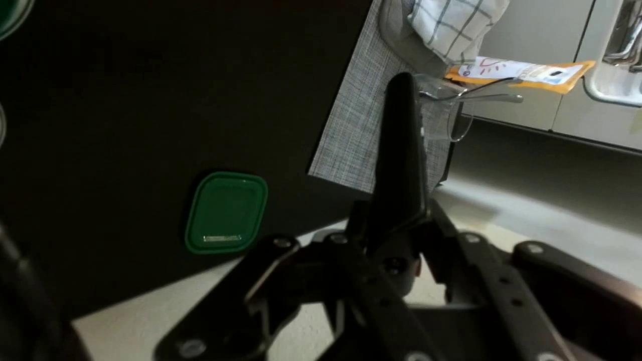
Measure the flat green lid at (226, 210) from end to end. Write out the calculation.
Physical size ≈ 9.3 cm
Opposite edges: (216, 253), (236, 172)
Size in pixels = √((236 − 216)² + (253 − 172)²) = 83 px
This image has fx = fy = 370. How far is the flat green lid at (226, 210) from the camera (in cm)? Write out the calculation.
Depth = focal length × physical size ÷ size in pixels = 370 × 9.3 ÷ 83 = 41.5 cm
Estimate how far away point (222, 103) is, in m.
0.357
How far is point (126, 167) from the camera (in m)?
0.313
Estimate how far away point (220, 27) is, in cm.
33.1
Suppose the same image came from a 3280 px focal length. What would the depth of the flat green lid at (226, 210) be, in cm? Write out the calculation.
Depth = focal length × physical size ÷ size in pixels = 3280 × 9.3 ÷ 83 = 367.5 cm
